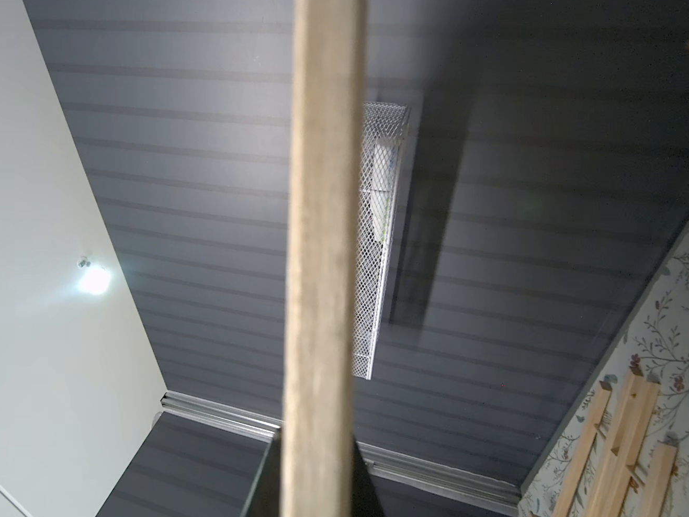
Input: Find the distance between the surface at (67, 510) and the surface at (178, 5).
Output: 90.5 centimeters.
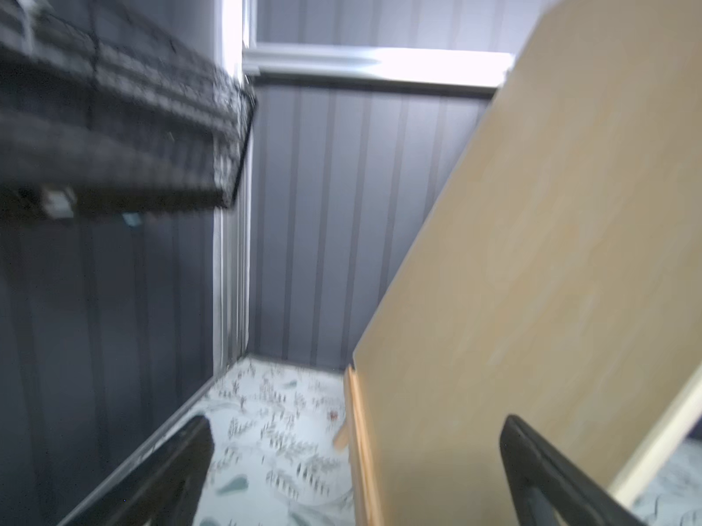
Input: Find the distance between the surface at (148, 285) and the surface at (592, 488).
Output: 44.5 centimeters.
